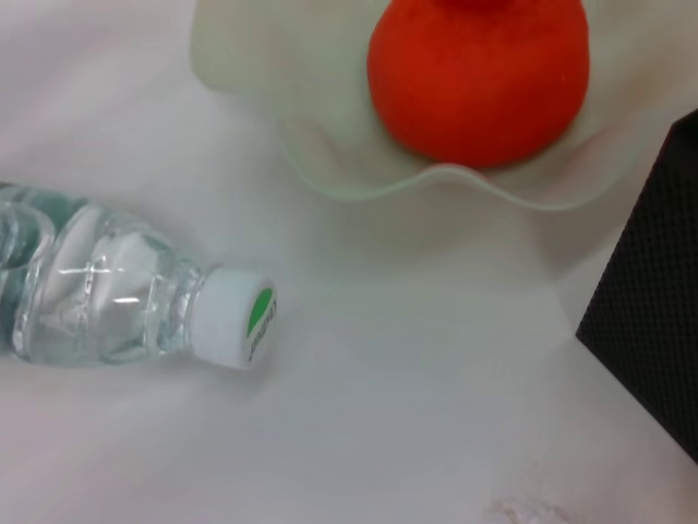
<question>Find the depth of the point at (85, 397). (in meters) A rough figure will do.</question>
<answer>About 0.25 m</answer>
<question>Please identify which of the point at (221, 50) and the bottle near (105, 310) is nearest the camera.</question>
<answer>The bottle near (105, 310)</answer>
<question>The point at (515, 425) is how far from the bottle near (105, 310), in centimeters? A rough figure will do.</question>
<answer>About 14 cm</answer>
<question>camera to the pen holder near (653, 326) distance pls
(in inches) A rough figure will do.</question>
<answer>About 7 in</answer>
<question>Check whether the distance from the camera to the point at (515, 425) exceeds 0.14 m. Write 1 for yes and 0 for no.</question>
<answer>1</answer>
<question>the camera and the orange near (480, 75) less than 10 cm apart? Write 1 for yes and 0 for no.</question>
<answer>0</answer>
